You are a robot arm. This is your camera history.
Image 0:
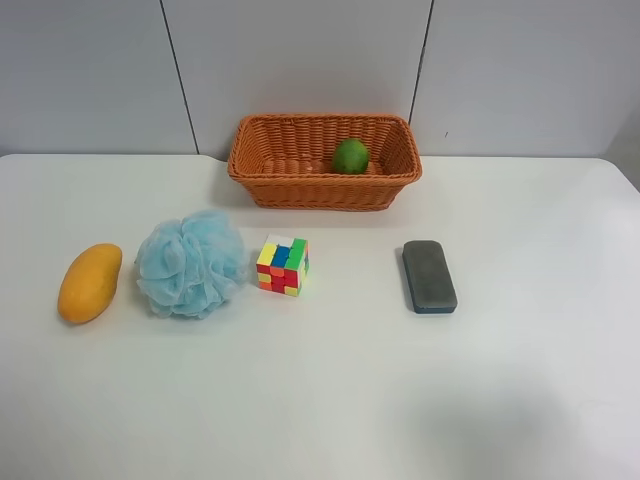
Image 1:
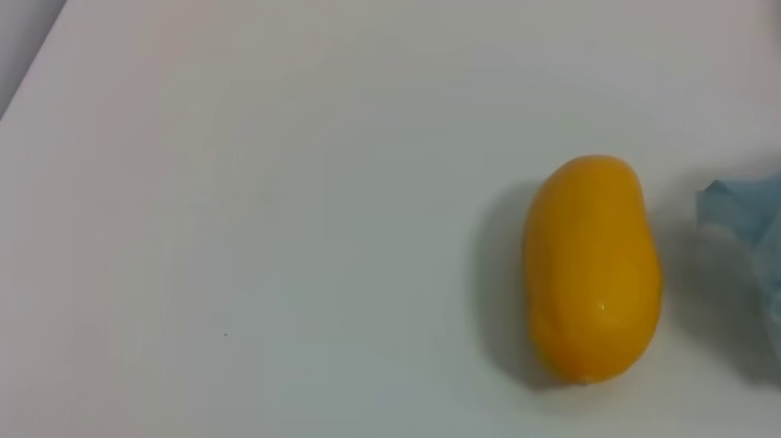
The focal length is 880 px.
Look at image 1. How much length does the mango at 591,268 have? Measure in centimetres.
Measured end to end, the mango at 591,268 is approximately 8.3 cm.

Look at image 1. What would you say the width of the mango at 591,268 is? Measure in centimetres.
Measured across, the mango at 591,268 comes to 4.8 cm.

